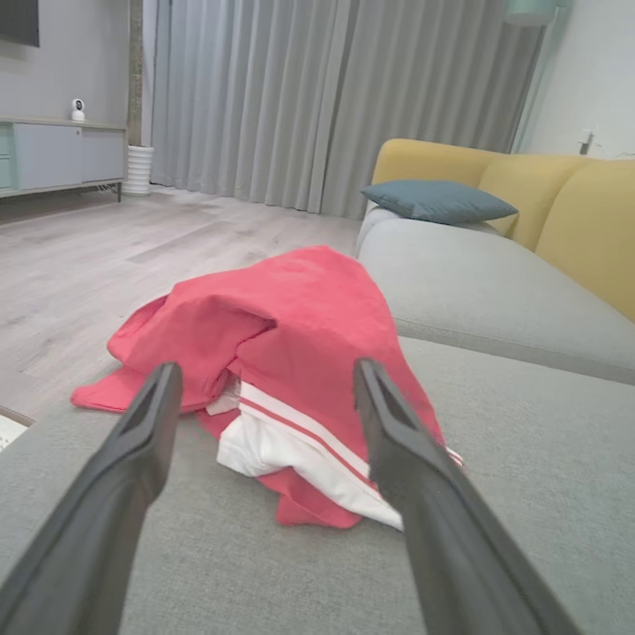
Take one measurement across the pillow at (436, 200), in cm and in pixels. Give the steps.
Physical size ≈ 63.2 cm
Endpoints: (364, 189), (514, 213)
Size in the image = sqrt((514 - 364)^2 + (213 - 189)^2) = 152 px
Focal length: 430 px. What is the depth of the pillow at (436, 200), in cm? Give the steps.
Depth = focal length * physical size / size in the image = 430 * 63.2 / 152 = 178.8 cm
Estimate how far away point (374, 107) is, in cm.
342.5
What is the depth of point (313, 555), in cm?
24.7
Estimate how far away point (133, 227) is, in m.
2.427
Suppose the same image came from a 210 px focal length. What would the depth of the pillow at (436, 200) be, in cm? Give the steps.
Depth = focal length * physical size / size in the image = 210 * 63.2 / 152 = 87.3 cm
